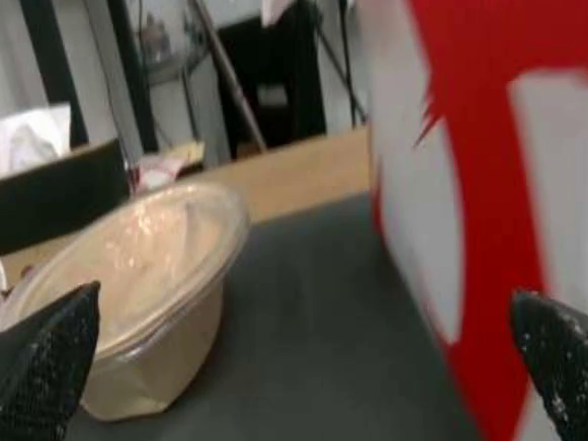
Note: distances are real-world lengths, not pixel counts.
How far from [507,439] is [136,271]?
0.28 metres

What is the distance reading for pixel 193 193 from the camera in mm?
395

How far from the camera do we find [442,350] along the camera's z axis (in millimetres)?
245

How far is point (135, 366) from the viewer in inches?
10.40

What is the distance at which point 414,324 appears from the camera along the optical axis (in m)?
0.32

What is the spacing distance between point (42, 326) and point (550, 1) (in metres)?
0.13

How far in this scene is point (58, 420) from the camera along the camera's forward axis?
95 mm

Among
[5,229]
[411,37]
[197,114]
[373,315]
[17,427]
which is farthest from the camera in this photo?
[197,114]

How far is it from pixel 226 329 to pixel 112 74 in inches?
40.51

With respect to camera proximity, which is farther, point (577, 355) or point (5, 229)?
point (5, 229)

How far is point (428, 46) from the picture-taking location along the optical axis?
205 millimetres

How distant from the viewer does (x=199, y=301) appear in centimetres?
27.3

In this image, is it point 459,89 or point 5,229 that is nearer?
point 459,89

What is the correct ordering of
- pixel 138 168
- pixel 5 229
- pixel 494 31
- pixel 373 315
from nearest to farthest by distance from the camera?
pixel 494 31
pixel 373 315
pixel 5 229
pixel 138 168

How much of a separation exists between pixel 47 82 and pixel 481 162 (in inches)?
34.02

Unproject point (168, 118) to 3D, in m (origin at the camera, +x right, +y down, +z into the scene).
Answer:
(-0.454, -0.273, 1.777)

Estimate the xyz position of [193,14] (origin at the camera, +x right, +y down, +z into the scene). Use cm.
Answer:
(-51.4, -78.4, 255.1)

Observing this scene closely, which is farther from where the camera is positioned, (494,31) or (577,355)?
(494,31)

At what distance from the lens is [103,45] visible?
3.974 feet

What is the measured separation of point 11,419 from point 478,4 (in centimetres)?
15.5

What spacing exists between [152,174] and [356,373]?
3.322 feet

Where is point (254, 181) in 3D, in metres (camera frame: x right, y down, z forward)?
(-0.055, -0.039, 0.687)

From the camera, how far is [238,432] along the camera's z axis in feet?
0.92
